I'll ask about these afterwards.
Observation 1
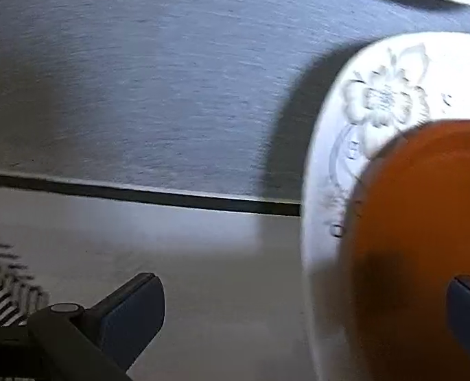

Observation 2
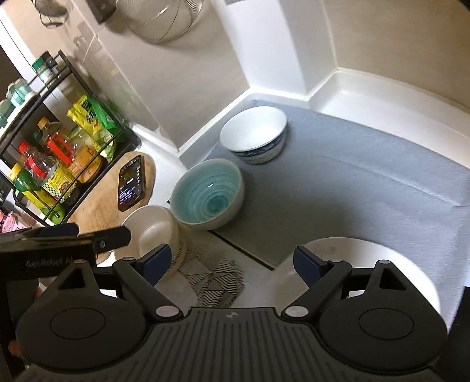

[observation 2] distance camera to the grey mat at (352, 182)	28.6 cm
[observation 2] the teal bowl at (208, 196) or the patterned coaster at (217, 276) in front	the patterned coaster
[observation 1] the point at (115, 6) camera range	20.4 cm
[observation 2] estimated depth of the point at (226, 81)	41.5 cm
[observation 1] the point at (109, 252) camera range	17.5 cm
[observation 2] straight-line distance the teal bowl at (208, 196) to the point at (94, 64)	37.8 cm
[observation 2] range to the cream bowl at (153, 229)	37.9 cm
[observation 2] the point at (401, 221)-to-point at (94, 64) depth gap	12.3 cm
